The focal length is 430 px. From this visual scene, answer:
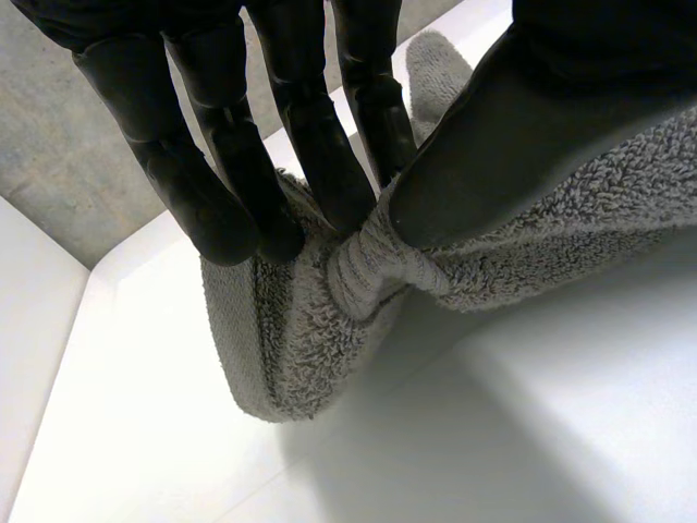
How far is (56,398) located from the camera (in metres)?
0.400

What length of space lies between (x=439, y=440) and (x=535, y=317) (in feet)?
0.239

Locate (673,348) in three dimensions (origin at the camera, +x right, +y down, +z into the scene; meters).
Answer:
(0.125, 0.032, 0.163)

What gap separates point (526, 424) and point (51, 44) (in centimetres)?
65.8

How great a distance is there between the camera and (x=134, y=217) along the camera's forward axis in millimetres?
644

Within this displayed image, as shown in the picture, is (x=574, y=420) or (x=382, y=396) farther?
(x=382, y=396)

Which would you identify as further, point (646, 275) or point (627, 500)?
point (646, 275)

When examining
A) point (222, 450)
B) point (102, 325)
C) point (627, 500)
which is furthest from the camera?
point (102, 325)

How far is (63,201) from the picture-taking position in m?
0.600

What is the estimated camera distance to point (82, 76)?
549 millimetres

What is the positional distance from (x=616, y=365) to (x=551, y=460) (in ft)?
0.153

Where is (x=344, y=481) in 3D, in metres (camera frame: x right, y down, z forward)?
(-0.002, 0.098, 0.193)

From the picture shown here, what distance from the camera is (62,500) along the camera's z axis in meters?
0.288

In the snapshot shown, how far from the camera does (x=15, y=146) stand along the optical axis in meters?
0.555

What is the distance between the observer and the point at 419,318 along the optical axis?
0.236m

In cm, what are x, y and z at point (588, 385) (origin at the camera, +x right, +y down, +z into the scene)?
(9.5, 4.8, 16.9)

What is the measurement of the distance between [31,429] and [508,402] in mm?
400

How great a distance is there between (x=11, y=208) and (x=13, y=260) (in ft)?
0.348

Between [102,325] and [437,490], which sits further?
[102,325]

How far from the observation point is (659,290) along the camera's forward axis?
0.181m

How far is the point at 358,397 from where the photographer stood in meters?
0.221

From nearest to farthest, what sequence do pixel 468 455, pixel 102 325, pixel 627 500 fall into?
pixel 627 500
pixel 468 455
pixel 102 325

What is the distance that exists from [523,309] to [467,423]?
62 mm
